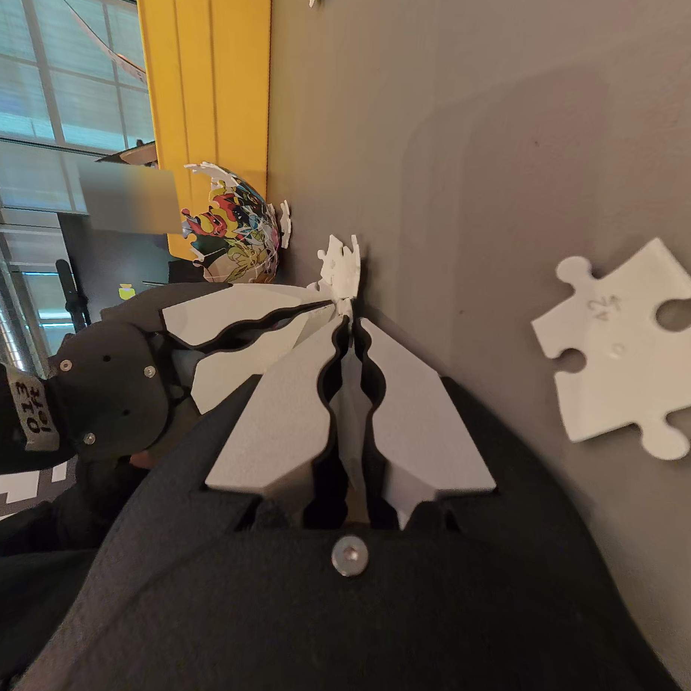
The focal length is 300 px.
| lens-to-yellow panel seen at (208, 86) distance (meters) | 0.277 |
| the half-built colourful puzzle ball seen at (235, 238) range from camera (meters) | 0.235 |
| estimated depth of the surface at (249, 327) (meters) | 0.176 |
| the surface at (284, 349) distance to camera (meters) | 0.165 |
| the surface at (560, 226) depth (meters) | 0.068 |
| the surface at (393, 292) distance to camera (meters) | 0.130 |
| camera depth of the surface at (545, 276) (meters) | 0.072 |
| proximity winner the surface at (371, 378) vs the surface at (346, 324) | surface at (371, 378) |
